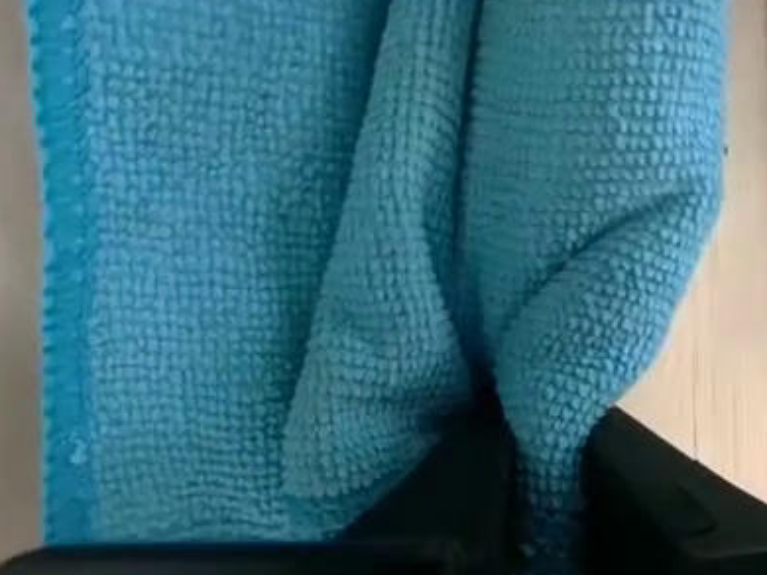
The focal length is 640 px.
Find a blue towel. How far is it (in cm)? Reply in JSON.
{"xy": [382, 132], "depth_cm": 9.0}
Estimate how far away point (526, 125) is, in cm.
8.7
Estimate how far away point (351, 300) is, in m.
0.091
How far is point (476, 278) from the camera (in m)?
0.093
